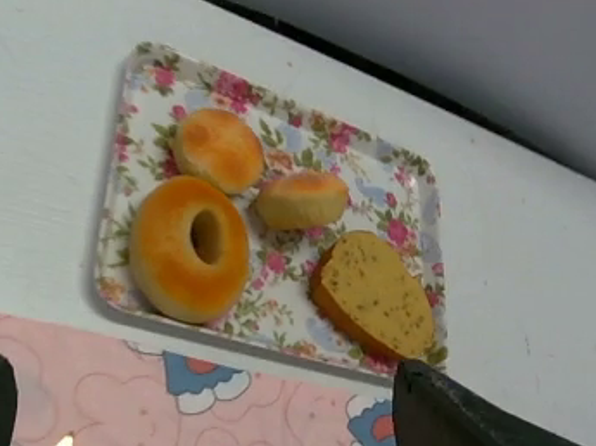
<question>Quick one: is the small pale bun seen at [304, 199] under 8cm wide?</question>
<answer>Yes</answer>
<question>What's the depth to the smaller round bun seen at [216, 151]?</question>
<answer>46.1cm</answer>
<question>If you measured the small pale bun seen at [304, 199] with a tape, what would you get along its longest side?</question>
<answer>6.5cm</answer>
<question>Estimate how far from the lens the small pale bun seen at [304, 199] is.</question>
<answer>45.8cm</answer>
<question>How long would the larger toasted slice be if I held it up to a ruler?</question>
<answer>11.1cm</answer>
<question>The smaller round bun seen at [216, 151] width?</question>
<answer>6.6cm</answer>
